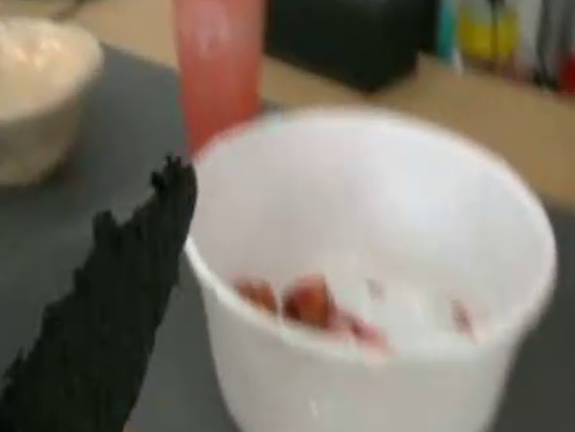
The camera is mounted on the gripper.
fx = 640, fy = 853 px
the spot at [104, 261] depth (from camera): 3.7 in
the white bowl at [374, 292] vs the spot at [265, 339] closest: The spot at [265, 339]
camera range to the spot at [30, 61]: 26.5 in
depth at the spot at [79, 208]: 22.5 in
